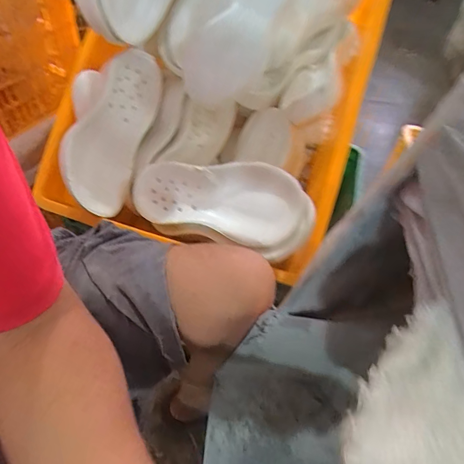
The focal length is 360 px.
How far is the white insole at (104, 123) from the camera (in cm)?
59.7
